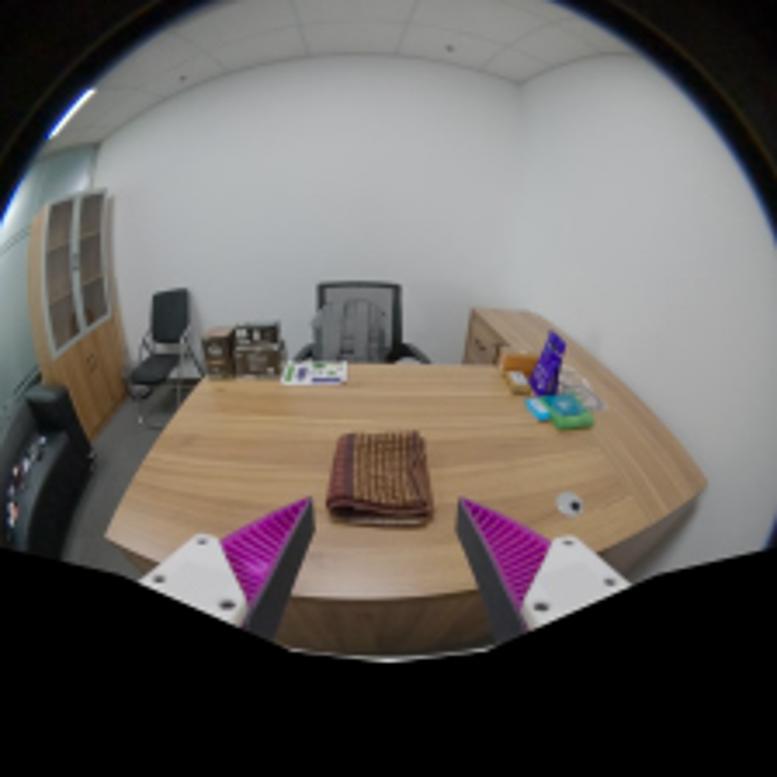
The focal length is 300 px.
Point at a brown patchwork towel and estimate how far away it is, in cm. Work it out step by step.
Pixel: (376, 480)
Opposite edges: (331, 476), (428, 476)
Span in pixels = 428 - 331 = 97 px
Physical span ≈ 17.0 cm
Distance = focal length × physical span / span in pixels = 300 × 17.0 / 97 = 52.6 cm
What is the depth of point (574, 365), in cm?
108.0
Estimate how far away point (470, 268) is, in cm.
184.2
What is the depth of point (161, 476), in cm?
48.4
